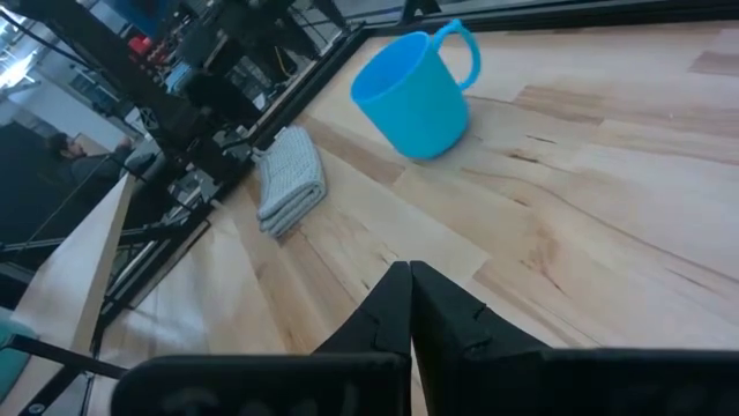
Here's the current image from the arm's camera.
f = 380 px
Horizontally, the gripper falls on this side of the blue mug in the photo: left
Horizontal move in the image needed to bring the blue mug to the grey cloth at x=291, y=169: left.
Pushing the blue mug to the grey cloth at x=291, y=169 moves it, in depth from the camera, farther
